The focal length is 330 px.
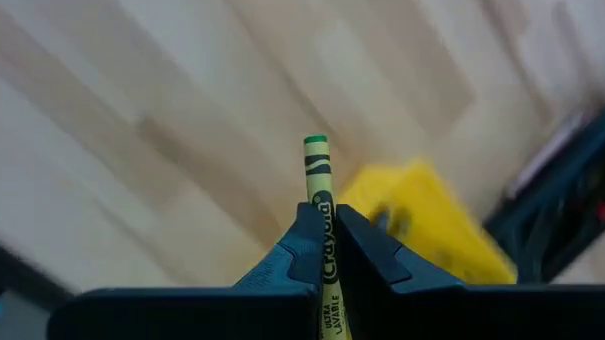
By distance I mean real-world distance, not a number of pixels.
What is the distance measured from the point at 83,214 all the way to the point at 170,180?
0.175 ft

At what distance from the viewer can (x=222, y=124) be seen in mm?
194

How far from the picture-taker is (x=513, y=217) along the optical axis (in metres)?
0.235

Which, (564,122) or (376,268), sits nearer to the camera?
(376,268)

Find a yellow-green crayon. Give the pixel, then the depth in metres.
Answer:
[318, 183], 0.101 metres

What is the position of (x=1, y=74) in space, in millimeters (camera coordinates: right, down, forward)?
(-153, -48, 164)

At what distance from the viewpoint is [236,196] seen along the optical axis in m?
0.207

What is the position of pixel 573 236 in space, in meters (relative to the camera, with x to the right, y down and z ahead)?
(0.206, 0.050, 0.244)

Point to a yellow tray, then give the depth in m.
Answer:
(426, 223), 0.223 m

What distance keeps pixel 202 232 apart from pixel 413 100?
0.162m

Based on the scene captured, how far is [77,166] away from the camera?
183 mm

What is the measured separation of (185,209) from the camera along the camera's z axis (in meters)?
0.202

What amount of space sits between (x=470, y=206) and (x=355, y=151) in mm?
106

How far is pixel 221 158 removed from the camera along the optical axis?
0.199 metres

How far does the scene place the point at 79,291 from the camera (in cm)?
20.0

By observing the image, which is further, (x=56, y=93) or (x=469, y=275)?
(x=469, y=275)

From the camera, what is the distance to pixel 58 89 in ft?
0.561

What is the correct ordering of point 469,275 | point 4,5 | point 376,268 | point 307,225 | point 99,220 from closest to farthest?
point 376,268
point 307,225
point 4,5
point 99,220
point 469,275

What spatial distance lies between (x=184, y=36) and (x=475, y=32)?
0.599 ft
